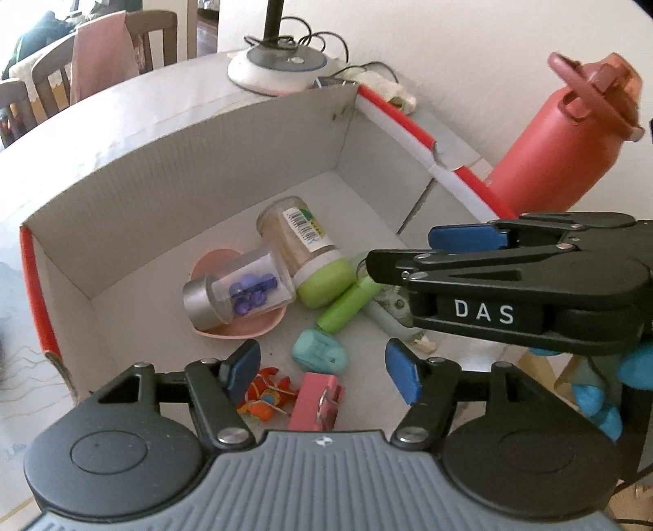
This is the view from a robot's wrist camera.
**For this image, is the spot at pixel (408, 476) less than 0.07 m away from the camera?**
yes

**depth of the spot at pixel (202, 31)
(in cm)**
About 201.7 cm.

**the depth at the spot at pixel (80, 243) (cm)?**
It's about 14.9 cm away.

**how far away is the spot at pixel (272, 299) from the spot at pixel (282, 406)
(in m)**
About 0.071 m, straight-line.

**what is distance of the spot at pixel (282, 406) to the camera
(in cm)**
The camera is 18.5 cm from the spot at pixel (282, 406).

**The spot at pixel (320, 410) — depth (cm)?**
Estimated at 16.8 cm.

